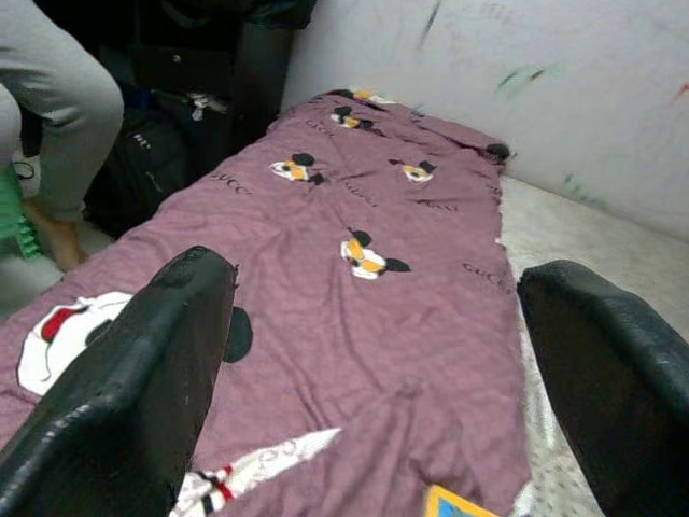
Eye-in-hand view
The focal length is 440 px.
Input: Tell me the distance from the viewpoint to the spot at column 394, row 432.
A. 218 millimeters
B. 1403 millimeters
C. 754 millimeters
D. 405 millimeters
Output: D
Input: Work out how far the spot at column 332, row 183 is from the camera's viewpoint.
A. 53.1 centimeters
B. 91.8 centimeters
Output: B
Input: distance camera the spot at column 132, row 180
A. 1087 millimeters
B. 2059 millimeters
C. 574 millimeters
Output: A
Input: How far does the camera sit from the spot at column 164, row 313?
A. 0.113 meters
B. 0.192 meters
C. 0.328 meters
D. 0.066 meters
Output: D
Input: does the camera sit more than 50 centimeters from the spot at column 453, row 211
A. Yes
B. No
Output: A
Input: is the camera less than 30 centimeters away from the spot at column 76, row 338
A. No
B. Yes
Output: A
